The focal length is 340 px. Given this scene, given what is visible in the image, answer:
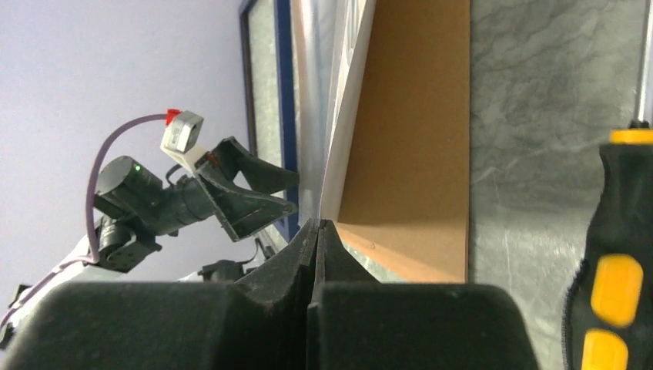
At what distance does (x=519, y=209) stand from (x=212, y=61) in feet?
2.708

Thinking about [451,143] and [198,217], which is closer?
[451,143]

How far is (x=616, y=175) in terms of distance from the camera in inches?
4.40

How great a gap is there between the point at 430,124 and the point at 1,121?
0.892 m

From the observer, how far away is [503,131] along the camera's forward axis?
17.2 centimetres

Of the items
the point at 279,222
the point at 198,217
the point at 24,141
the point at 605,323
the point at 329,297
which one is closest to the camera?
the point at 329,297

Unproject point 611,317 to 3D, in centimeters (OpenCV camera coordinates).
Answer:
(9.3, 4.4, 11.0)

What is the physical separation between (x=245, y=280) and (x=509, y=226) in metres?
0.149

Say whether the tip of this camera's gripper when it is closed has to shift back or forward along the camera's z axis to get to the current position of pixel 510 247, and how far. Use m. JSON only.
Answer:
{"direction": "forward", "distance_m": 0.026}

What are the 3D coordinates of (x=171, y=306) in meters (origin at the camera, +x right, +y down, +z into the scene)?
(-0.015, 0.012, 0.032)

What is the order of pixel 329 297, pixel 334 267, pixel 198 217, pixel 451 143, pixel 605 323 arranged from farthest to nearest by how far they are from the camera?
pixel 198 217 > pixel 451 143 > pixel 605 323 > pixel 334 267 > pixel 329 297

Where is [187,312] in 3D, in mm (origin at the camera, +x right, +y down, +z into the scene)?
(-14, 12, 31)

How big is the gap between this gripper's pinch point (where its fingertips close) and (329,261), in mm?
57

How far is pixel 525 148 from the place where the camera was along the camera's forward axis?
16.1cm

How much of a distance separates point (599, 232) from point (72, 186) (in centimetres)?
94.3

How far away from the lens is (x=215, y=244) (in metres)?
0.918

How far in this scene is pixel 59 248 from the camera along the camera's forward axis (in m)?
0.768

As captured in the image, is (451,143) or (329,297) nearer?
(329,297)

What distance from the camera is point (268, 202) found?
40.5 cm

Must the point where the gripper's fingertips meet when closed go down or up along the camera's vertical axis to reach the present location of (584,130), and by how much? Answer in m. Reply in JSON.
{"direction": "up", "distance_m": 0.040}

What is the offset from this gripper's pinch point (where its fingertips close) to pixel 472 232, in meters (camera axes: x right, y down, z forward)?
(0.089, 0.010, 0.049)

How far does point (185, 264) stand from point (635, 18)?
968mm

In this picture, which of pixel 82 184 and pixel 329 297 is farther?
pixel 82 184

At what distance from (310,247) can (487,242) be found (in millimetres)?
127

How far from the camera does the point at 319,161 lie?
1.335 ft

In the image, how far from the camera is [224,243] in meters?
0.927

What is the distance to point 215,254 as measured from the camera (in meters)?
0.923
